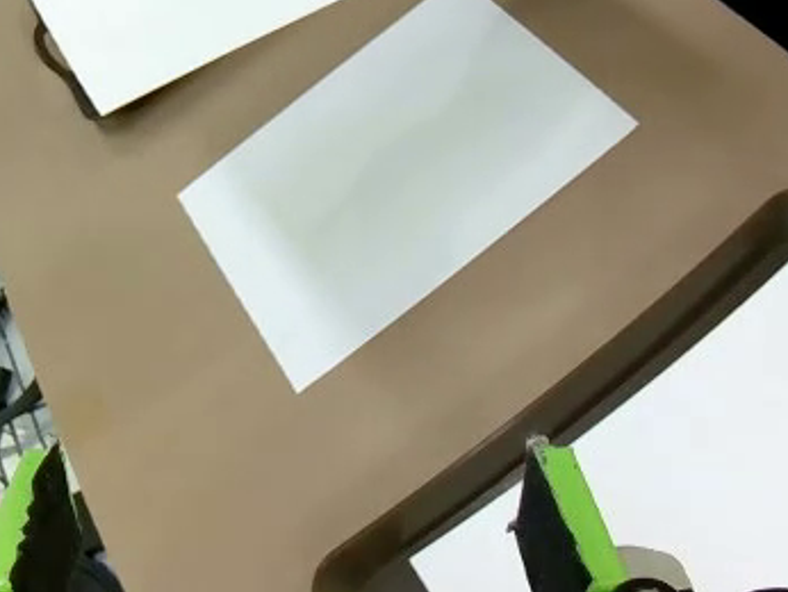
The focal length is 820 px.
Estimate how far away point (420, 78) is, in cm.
61.8
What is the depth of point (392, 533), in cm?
45.4
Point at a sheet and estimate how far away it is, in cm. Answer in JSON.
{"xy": [782, 461], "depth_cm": 38.8}
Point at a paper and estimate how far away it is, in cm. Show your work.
Pixel: (397, 169)
Edge pixels: (238, 295), (551, 47)
Span in pixels = sqrt((551 - 238)**2 + (295 - 47)**2) = 399 px
True span ~ 29.5 cm
Distance from the camera = focal length * true span / span in pixels = 820 * 29.5 / 399 = 60.6 cm
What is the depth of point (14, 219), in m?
0.74
